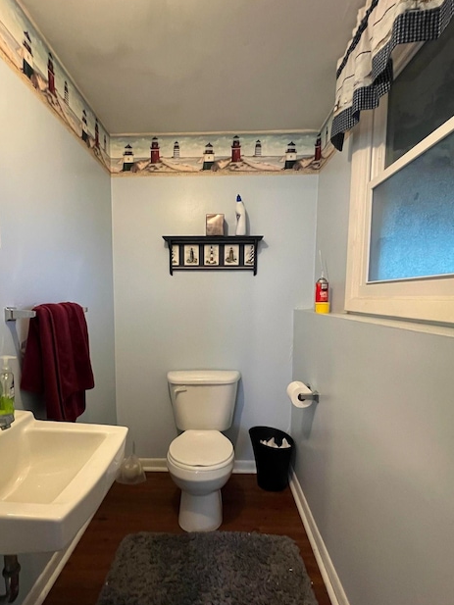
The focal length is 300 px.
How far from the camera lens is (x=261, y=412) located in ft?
6.87

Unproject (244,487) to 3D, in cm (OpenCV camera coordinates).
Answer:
(11, 124, 191)

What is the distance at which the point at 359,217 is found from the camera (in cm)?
150

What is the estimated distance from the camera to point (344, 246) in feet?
5.33

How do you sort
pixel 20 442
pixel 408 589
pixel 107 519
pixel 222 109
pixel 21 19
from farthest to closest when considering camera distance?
1. pixel 222 109
2. pixel 107 519
3. pixel 21 19
4. pixel 20 442
5. pixel 408 589

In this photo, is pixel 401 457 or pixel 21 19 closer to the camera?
pixel 401 457

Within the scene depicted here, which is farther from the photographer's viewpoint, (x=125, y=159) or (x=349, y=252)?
(x=125, y=159)

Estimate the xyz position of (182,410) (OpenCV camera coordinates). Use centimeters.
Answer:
(-30, 71, 188)

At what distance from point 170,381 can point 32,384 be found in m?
0.92

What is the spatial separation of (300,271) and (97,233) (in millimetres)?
1327

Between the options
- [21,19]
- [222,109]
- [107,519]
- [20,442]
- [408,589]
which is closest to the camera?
[408,589]

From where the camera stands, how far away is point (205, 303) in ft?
6.82

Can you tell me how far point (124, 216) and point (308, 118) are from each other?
129cm

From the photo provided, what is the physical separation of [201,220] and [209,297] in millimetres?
521

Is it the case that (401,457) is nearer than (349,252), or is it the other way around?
(401,457)

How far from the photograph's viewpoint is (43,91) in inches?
51.2

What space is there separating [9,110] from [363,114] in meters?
1.41

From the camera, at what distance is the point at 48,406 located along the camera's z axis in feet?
3.58

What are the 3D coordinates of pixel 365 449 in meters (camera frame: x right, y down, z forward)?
(0.47, 0.51, 1.04)

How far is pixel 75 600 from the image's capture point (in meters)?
1.08

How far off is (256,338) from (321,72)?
1451mm

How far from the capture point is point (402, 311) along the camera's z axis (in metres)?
1.07

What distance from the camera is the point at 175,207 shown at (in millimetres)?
2077
